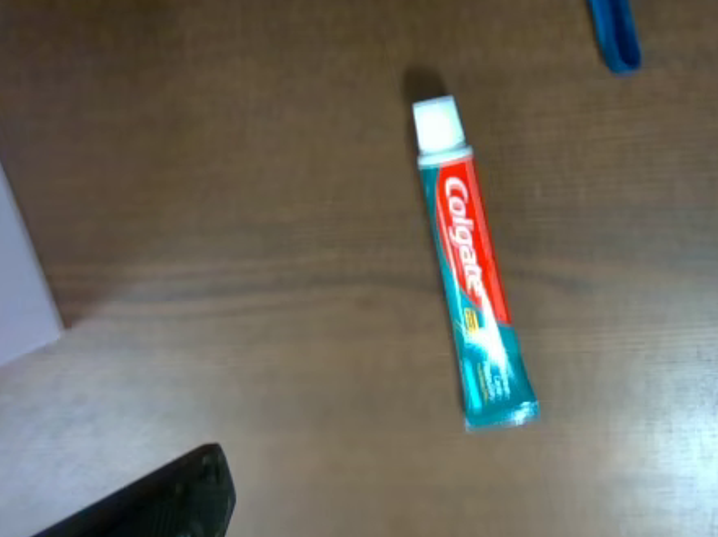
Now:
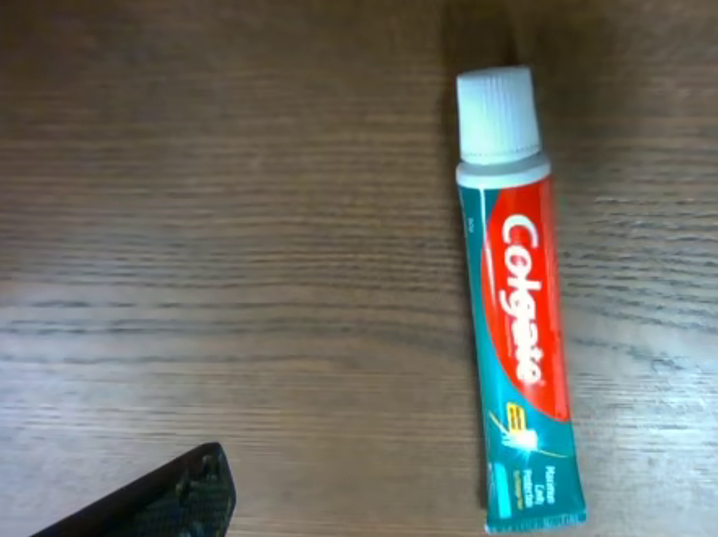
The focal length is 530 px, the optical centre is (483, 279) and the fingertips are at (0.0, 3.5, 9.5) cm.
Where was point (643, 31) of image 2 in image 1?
[521, 73]
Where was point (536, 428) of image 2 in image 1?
[486, 327]
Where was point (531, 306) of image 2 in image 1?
[469, 236]
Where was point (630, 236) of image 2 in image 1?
[535, 195]
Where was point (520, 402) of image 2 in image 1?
[472, 306]
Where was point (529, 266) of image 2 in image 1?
[464, 209]
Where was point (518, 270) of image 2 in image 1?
[458, 213]
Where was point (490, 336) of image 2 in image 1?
[447, 260]
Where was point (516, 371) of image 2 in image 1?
[466, 283]
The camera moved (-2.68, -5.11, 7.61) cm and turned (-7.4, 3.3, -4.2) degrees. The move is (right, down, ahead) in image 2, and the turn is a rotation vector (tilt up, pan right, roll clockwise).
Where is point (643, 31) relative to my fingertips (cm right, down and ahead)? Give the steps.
Match in image 1: (521, 73)
Lens distortion: small
Without the rotation = (521, 73) rotated by (7.4, -3.3, 4.2) degrees = (510, -7)
Shift in x = 510 - 643 = -133 px
Pixels from centre = 510 - 483 = 27 px
Depth = (focal length × move right - pixels from centre × move ahead) / shift = (530 × (-2.68) - 27 × 7.61) / (-133) = (-1420.4 - 205.47) / (-133) = -1625.87 / (-133) = 12.2 cm
Right of the camera = (x - centre x) × depth / focal length = (643 - 483) × 12.2 / 530 = 3.7 cm
Down from the camera = (y - centre y) × depth / focal length = (31 - 279) × 12.2 / 530 = -5.7 cm
From the fingertips = (right, down, depth) - fingertips = (3.7, -5.7, 12.2) - (0.0, 3.5, 9.5) = (3.7, -9.2, 2.7) cm
Between the fingers? no
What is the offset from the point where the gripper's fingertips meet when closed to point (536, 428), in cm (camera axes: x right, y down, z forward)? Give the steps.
Match in image 1: (486, 327)
Lens distortion: small
Without the rotation = (486, 327) rotated by (7.4, -3.3, 4.2) degrees = (454, 257)
Shift in y = 257 - 428 = -171 px
Pixels from centre = 257 - 279 = -22 px
Depth = (focal length × move down - pixels from centre × move ahead) / shift = (530 × (-5.11) - (-22) × 7.61) / (-171) = (-2708.3 - (-167.42)) / (-171) = -2540.88 / (-171) = 14.9 cm
Right of the camera = (x - centre x) × depth / focal length = (536 - 483) × 14.9 / 530 = 1.5 cm
Down from the camera = (y - centre y) × depth / focal length = (428 - 279) × 14.9 / 530 = 4.2 cm
From the fingertips = (right, down, depth) - fingertips = (1.5, 4.2, 14.9) - (0.0, 3.5, 9.5) = (1.5, 0.7, 5.4) cm
Between the fingers? no
